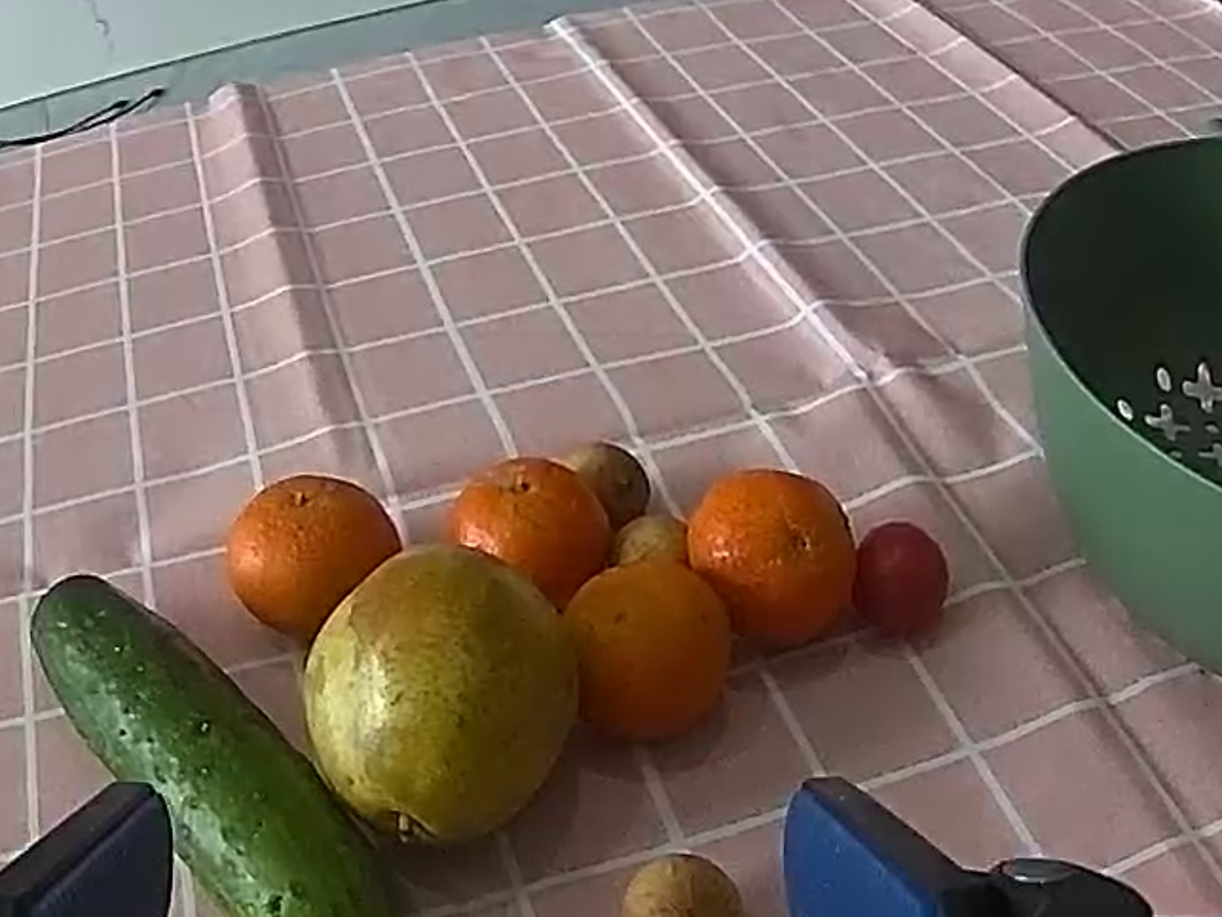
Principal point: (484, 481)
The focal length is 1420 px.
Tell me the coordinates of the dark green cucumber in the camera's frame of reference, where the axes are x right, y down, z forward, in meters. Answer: (-0.047, 0.080, 0.301)
